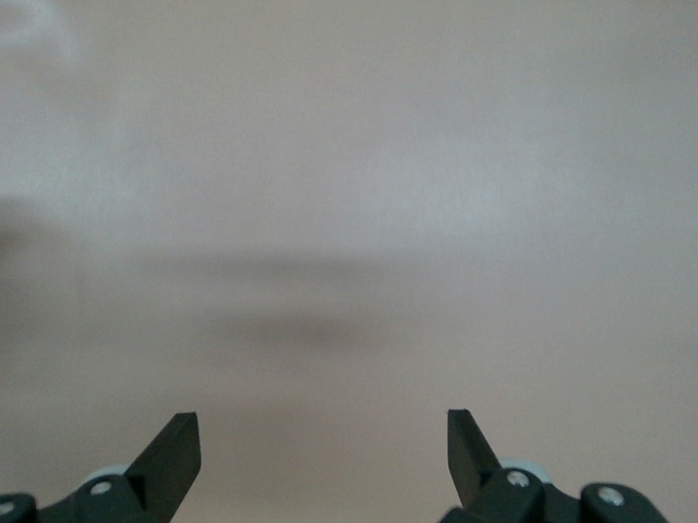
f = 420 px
**Question:** Give me the range from the camera to point (397, 253).
[a] 47.7 in
[b] 21.6 in
[c] 32.1 in
**Answer:** b

**Question:** Say how far point (397, 253) is from point (504, 49).
[a] 22.5 in
[b] 11.0 in
**Answer:** b

**Question:** So how far is point (322, 244) from point (483, 134)?
[a] 5.5 in
[b] 17.2 in
[c] 9.7 in
**Answer:** c

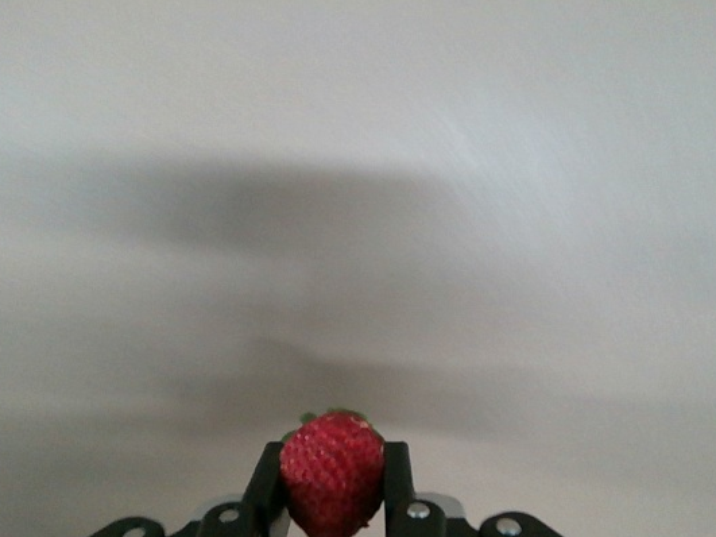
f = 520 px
**Question:** Give me the range from the camera to point (486, 220).
[a] 24.7 in
[b] 42.8 in
[c] 14.2 in
[d] 8.2 in
**Answer:** d

**Question:** Say how far point (208, 243) is from point (486, 220).
[a] 4.5 in
[b] 12.0 in
[c] 7.3 in
**Answer:** a

**Question:** So how far is point (526, 340) from point (175, 149)?
[a] 6.4 in
[b] 23.3 in
[c] 12.2 in
[d] 3.4 in
**Answer:** a

